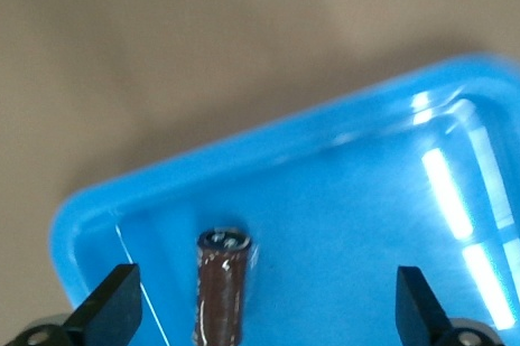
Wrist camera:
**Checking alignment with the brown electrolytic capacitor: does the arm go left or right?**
left

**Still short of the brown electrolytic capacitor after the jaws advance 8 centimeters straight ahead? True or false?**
False

